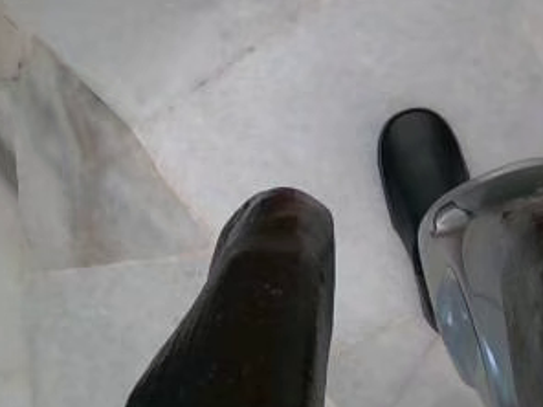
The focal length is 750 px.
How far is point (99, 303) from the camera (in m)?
0.659
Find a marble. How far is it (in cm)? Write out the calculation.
Pixel: (96, 206)
Opposite edges: (22, 219), (134, 136)
Apparent span = sqrt((134 - 22)^2 + (219 - 136)^2) = 139 px
Real span ≈ 12.6 cm
Depth = focal length * real span / apparent span = 750 * 12.6 / 139 = 68.0 cm
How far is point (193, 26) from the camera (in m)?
0.632
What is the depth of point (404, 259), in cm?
64.4
